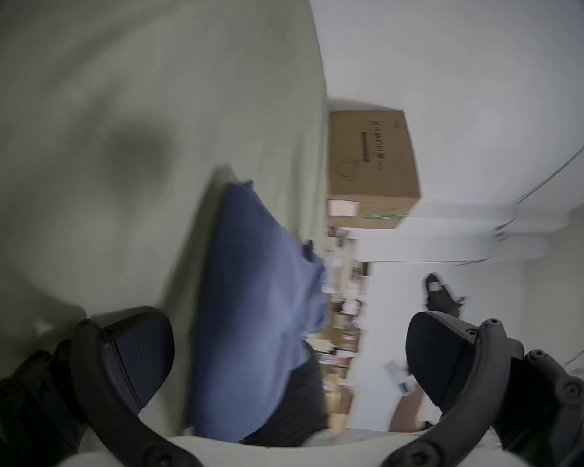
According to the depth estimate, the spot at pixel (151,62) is 6 centimeters from the camera.
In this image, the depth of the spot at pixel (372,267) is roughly 350 centimeters.
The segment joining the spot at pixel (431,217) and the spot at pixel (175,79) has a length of 296 centimeters.
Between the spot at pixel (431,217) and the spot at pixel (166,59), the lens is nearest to the spot at pixel (166,59).
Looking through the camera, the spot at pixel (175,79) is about 7 centimeters away.
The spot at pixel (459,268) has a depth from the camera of 316 centimeters.
